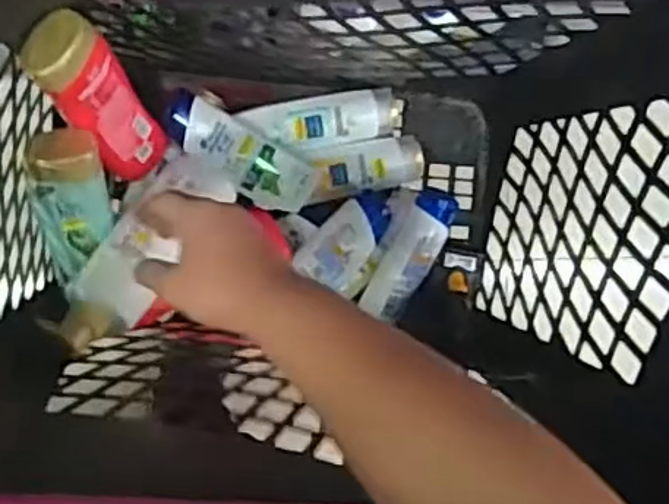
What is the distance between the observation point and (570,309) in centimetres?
79.0

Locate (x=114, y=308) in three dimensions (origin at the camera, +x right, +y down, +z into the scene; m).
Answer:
(-0.191, 0.049, 0.740)

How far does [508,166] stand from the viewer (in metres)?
0.910

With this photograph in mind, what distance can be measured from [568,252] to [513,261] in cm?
10.1

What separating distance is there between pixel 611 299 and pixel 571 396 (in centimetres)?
8.8

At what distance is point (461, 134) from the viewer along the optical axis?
96.7 centimetres

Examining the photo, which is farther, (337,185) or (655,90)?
(337,185)

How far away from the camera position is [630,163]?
0.714 meters

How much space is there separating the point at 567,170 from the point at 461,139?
0.180 m

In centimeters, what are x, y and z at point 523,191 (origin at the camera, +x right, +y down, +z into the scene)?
(18.9, -6.2, 88.2)

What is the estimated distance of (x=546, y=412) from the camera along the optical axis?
2.516 feet

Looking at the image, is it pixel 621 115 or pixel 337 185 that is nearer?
pixel 621 115

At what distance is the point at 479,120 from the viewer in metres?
0.966

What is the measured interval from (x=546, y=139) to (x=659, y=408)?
0.939ft

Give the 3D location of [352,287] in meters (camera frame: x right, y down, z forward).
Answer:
(0.018, 0.037, 0.912)

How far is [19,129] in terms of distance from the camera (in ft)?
2.303

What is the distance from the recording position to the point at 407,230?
89.5 centimetres

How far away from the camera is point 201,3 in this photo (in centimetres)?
77.4

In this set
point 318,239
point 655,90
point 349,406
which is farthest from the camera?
point 318,239

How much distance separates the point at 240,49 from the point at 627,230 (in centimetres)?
38.2

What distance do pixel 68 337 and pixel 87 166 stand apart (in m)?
0.149

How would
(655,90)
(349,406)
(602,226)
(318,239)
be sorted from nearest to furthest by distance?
1. (349,406)
2. (655,90)
3. (602,226)
4. (318,239)

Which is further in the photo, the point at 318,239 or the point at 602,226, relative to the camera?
the point at 318,239
